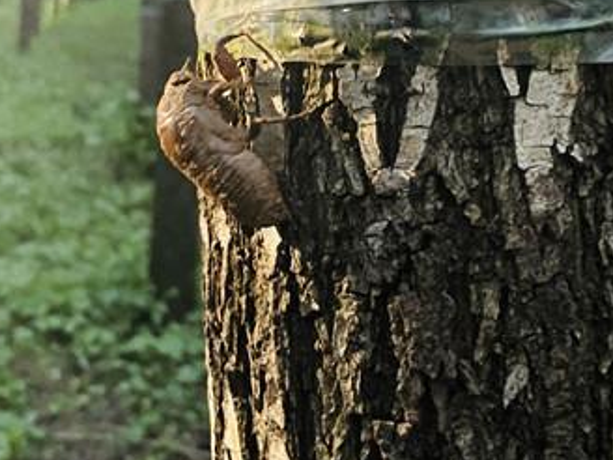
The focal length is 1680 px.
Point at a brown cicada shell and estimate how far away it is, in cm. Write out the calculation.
Location: (215, 150)
Edges: (167, 81), (270, 225)
Size in pixels = sqrt((270 - 167)**2 + (225 - 81)**2) = 177 px
True size ~ 3.8 cm
Distance = focal length * true size / size in pixels = 1680 * 3.8 / 177 = 36.1 cm
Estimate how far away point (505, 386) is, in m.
0.332
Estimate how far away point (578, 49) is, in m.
0.332
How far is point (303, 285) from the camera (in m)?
0.350
